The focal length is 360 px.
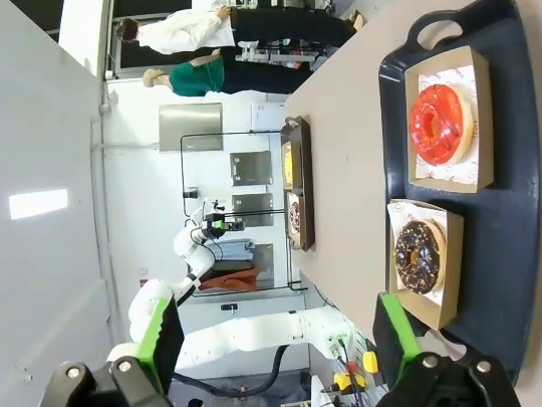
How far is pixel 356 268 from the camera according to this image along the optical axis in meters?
0.713

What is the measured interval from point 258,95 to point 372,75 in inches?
163.95

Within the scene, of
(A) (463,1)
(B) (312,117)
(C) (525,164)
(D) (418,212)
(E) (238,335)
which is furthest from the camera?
(E) (238,335)

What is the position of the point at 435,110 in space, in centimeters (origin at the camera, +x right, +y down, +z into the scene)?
(17.6, -10.0, 35.6)

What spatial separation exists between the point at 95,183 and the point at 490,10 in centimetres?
448.0

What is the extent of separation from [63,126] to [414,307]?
364.8 cm

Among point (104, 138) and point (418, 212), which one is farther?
point (104, 138)

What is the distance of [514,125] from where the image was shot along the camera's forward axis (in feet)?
0.932

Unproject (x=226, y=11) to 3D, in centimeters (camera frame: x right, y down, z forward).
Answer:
(-30.5, -130.3, 223.2)

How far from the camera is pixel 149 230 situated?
447.7cm

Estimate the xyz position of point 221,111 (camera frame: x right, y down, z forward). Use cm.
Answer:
(-63.2, -117.3, 450.3)

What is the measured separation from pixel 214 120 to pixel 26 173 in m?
2.544

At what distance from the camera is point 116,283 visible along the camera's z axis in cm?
446.1

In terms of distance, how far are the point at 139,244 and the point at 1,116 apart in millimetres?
2716

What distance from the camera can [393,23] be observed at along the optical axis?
477 mm

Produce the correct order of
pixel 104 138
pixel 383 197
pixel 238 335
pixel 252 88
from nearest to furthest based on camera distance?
1. pixel 383 197
2. pixel 238 335
3. pixel 252 88
4. pixel 104 138

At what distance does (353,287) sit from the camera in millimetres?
729

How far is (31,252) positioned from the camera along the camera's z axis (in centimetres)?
242.8

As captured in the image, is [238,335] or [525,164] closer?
[525,164]

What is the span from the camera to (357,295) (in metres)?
0.708

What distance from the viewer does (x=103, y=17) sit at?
3.910 meters

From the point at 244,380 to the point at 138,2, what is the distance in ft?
18.026

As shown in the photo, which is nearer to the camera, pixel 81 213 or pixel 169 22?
pixel 169 22
